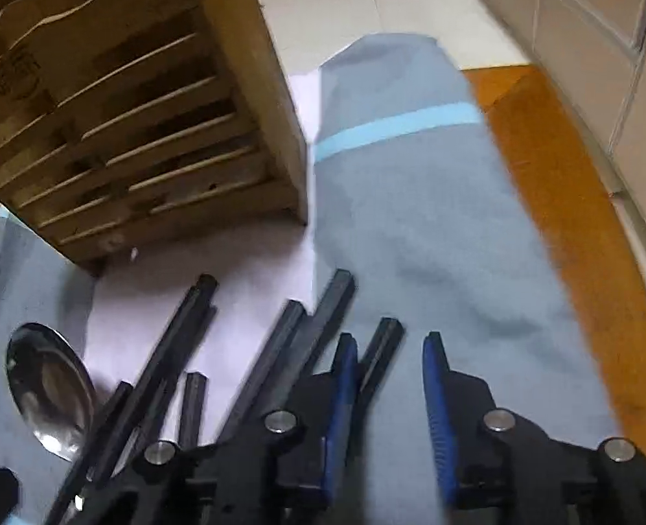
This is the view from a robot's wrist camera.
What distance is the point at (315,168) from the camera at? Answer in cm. Approx. 18.7 cm.
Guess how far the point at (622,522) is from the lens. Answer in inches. Approx. 1.7 in.
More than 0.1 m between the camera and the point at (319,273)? Yes.
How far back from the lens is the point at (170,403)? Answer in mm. Approx. 147 mm.
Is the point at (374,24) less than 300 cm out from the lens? Yes.
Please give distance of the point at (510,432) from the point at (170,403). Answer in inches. Approx. 5.1 in.
